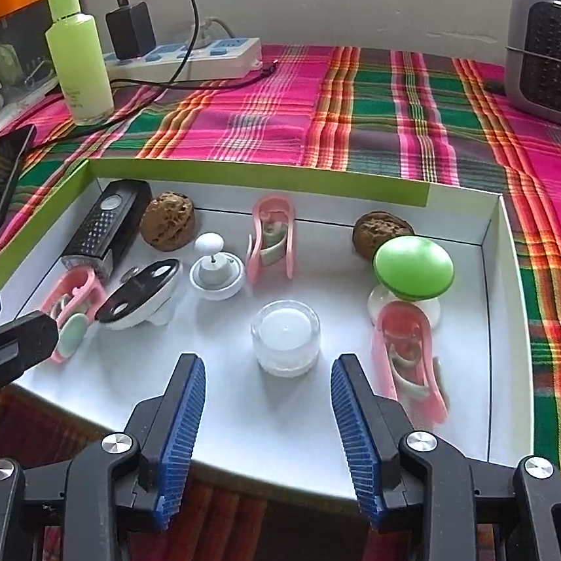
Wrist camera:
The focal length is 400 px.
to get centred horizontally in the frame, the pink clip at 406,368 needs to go left.
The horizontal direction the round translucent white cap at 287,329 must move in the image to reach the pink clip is right.
